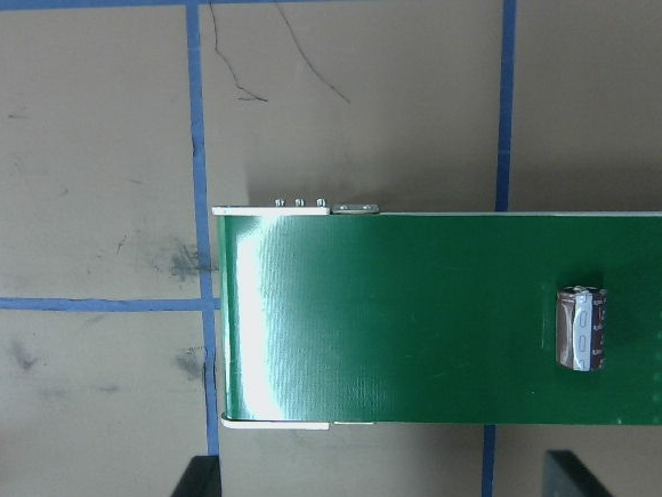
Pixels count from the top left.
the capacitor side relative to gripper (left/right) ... Right
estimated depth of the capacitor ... 0.345m
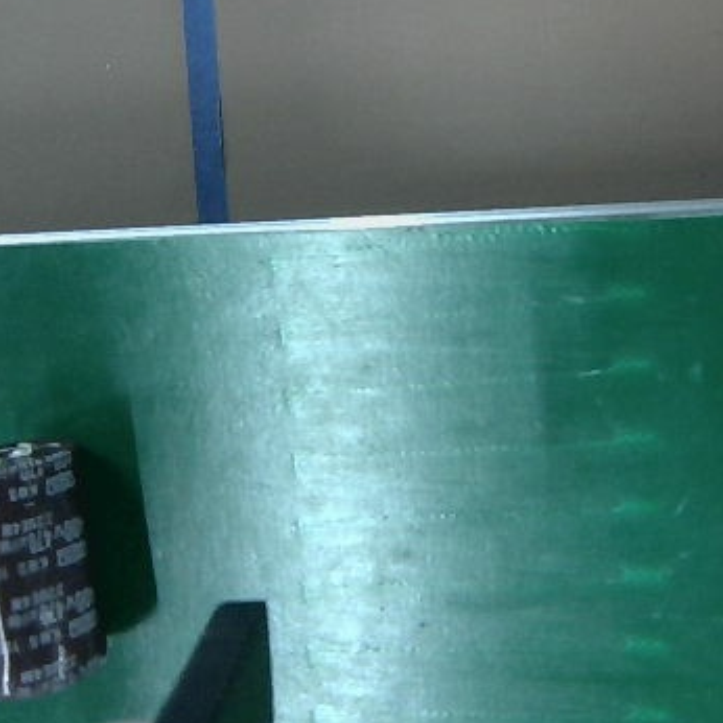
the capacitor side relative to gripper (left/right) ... Left
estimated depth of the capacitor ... 0.220m
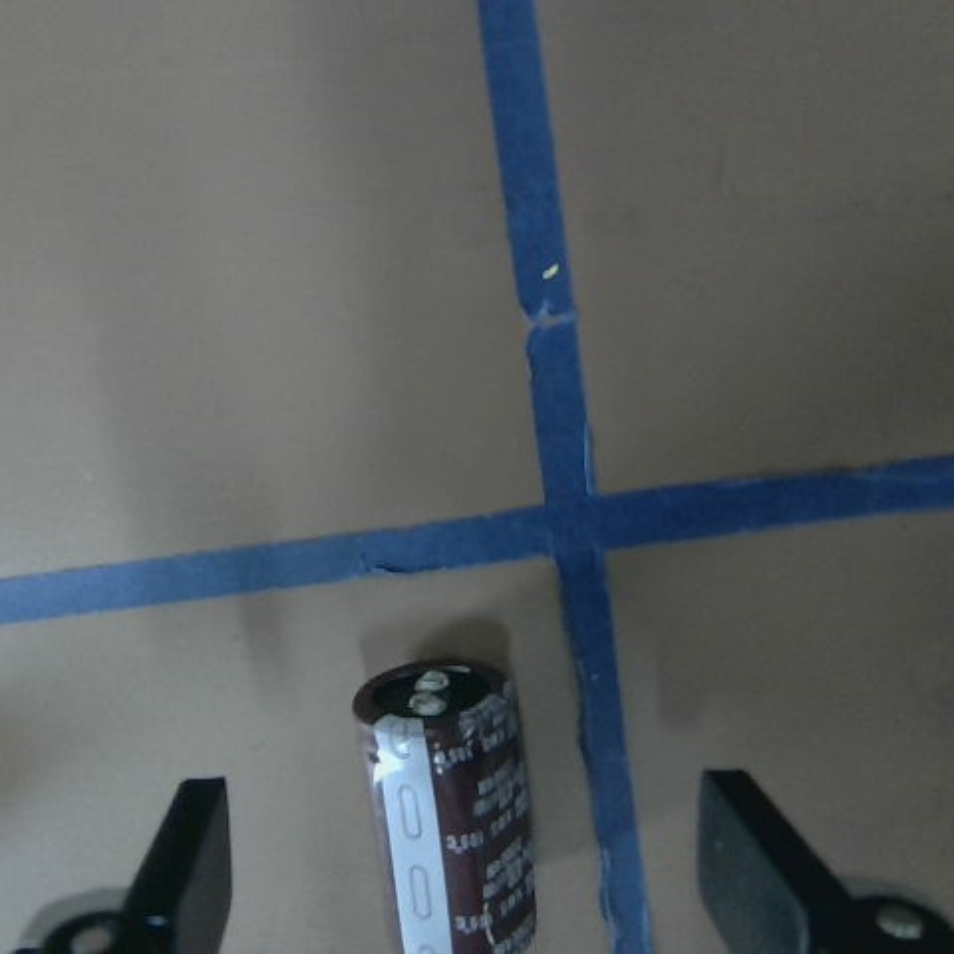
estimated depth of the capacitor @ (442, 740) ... 0.159m
